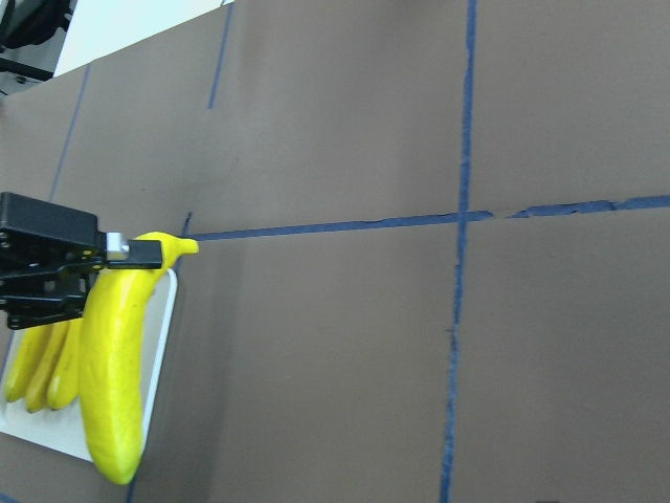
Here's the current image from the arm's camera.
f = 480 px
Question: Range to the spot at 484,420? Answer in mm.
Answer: 412

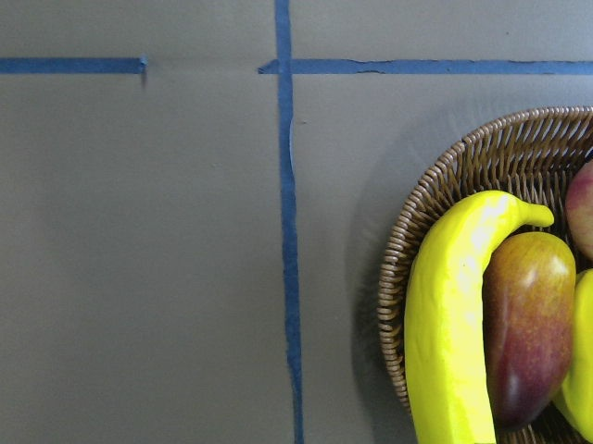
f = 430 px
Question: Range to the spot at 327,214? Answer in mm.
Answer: 284

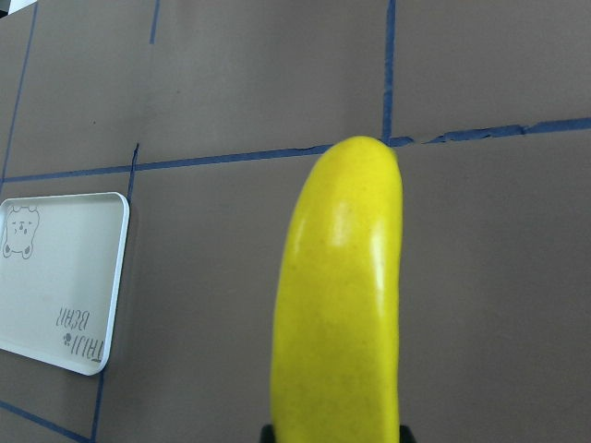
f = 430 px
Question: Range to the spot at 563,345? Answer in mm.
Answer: 340

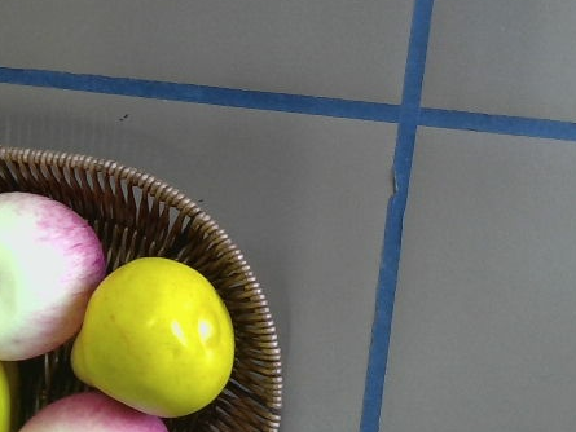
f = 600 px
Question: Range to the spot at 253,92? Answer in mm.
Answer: 329

